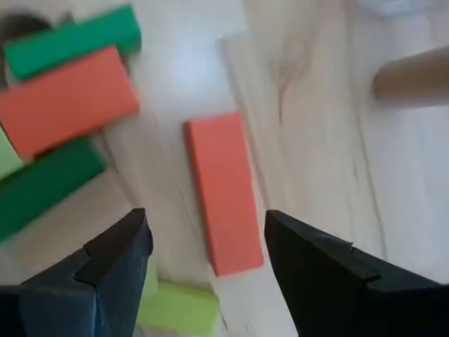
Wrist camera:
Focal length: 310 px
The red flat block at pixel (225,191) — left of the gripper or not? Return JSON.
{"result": false}
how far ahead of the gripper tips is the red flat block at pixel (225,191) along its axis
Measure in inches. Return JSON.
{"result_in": 2.2}
